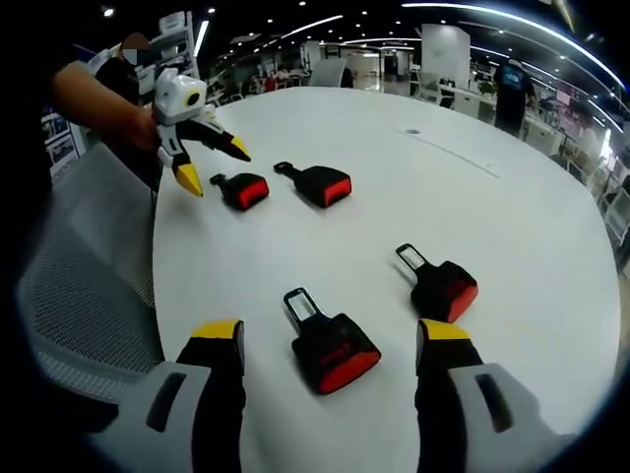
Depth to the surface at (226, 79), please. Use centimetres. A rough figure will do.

436 cm

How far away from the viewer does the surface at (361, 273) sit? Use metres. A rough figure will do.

0.20 m

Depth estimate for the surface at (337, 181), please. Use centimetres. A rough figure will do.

26 cm

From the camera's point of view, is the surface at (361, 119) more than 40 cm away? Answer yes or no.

Yes

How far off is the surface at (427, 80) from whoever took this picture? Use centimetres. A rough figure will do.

218 cm

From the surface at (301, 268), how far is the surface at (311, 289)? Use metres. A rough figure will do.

0.03 m

